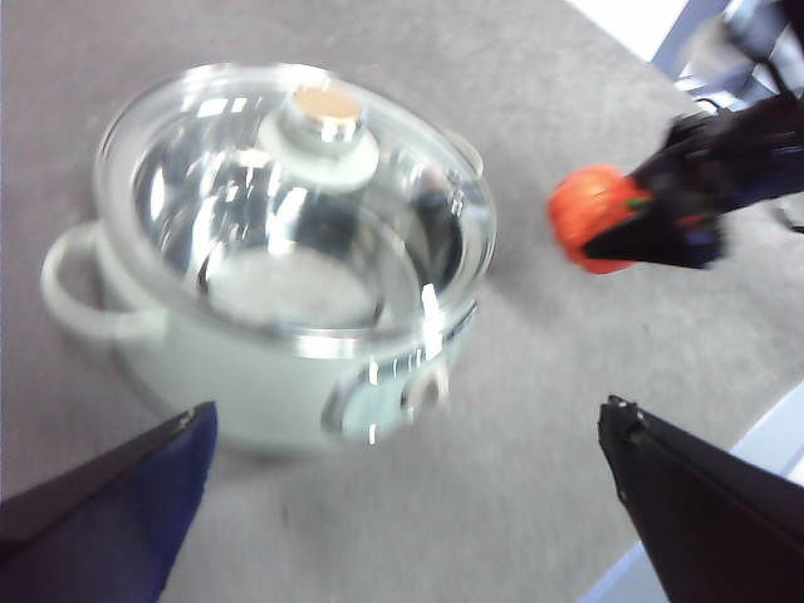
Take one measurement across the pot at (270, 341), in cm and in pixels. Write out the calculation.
Actual size ≈ 22.7 cm
Edges: (93, 171), (457, 341)
Size in the image = √((457 - 93)² + (341 - 171)²) = 402 px
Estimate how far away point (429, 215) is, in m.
0.42
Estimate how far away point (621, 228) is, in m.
0.46
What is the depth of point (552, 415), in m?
0.48
